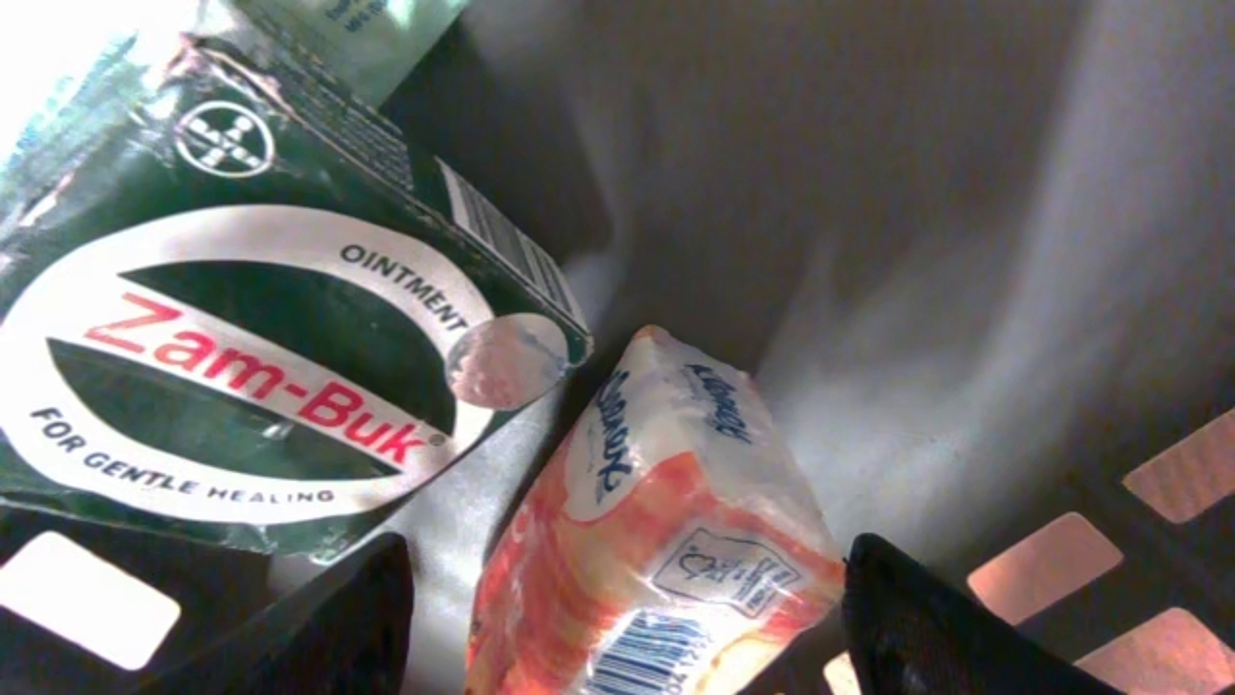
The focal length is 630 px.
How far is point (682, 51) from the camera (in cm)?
10.1
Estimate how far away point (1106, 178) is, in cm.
11.8
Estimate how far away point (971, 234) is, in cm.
11.9
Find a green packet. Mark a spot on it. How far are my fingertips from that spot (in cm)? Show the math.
Where the fingertips would meet: at (616, 570), depth ≈ 9.5 cm
Green packet: at (290, 317), depth ≈ 7.2 cm
Forward = object depth - fingertip depth = 7.2 - 9.5 = -2.3 cm
Right of the fingertips ≈ -3.8 cm
Down from the fingertips ≈ -3.7 cm
Total distance = √(forward² + right² + down²) = √((-2.3)² + (-3.8)² + (-3.7)²) = 5.8 cm
